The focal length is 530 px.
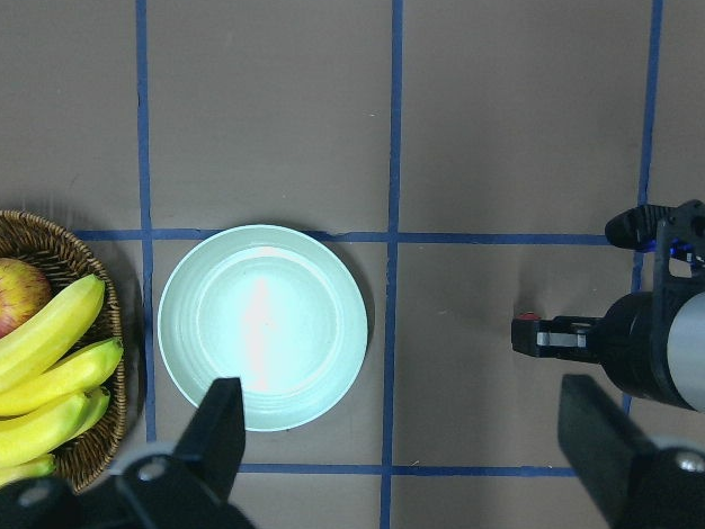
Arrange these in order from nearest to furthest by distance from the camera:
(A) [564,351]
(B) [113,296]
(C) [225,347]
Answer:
1. (A) [564,351]
2. (B) [113,296]
3. (C) [225,347]

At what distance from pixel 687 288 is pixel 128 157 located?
0.475 m

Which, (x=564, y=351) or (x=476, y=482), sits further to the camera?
(x=476, y=482)

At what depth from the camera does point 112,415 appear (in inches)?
20.04

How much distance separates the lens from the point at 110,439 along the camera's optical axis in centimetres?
50.8

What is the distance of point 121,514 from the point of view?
0.302 ft

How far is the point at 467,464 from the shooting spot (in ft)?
1.751

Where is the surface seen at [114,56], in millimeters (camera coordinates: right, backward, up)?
(-225, -499, 196)

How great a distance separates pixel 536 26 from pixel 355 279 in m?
0.293

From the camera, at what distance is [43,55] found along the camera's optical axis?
501 millimetres

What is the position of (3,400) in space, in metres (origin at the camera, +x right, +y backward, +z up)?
(-0.304, -0.464, -0.118)

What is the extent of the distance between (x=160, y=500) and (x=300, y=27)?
47.9 centimetres

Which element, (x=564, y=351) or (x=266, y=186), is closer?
(x=564, y=351)

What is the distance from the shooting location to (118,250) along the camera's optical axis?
519mm

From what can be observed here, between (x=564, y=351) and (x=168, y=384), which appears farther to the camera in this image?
(x=168, y=384)

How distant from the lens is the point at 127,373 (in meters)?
0.533

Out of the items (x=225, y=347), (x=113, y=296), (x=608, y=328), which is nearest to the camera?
(x=608, y=328)

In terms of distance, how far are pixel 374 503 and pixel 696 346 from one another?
368 mm

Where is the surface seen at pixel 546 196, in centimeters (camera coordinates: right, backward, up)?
(18.7, -50.2, 6.6)

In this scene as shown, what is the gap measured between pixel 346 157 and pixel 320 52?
3.94 inches

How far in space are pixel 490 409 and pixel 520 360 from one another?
5.8 centimetres

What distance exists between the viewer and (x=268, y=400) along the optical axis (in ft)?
1.722

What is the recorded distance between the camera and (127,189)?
0.513 meters
